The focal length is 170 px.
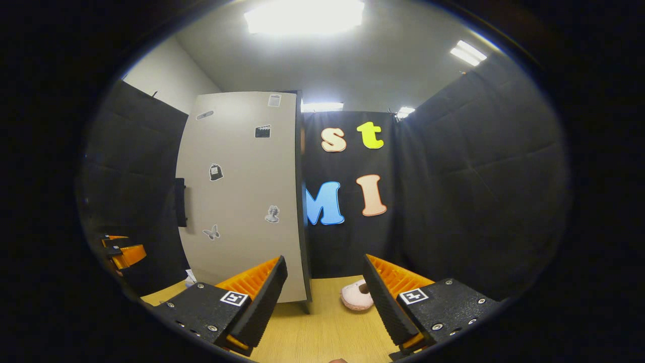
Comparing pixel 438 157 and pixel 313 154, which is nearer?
pixel 438 157

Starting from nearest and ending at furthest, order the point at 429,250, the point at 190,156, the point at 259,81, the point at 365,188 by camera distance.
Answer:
the point at 190,156 → the point at 429,250 → the point at 365,188 → the point at 259,81

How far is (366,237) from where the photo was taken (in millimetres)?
865

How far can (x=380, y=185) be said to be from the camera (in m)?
0.943

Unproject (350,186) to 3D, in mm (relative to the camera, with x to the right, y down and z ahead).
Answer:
(164, 7, 952)

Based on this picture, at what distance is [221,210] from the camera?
27.9 cm

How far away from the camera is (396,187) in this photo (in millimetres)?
932

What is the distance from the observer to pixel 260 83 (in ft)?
5.705

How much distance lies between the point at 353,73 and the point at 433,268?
234.9 centimetres

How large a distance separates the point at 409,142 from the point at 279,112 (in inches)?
34.59

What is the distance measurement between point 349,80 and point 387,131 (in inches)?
53.01

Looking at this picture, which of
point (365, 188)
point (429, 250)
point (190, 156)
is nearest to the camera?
point (190, 156)

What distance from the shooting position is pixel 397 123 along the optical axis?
104.5cm

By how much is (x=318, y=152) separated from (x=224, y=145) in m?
0.761

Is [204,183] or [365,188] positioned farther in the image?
[365,188]

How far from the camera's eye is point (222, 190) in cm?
28.5

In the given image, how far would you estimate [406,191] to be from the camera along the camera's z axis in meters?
0.887

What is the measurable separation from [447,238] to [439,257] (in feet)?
0.402

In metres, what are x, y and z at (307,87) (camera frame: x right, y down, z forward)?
(-0.228, -1.586, 1.919)

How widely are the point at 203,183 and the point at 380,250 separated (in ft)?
3.051

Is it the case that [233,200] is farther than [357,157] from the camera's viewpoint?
No

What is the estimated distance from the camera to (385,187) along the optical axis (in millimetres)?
936

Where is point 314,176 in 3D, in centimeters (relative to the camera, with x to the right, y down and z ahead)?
(-5.6, -6.3, 97.4)
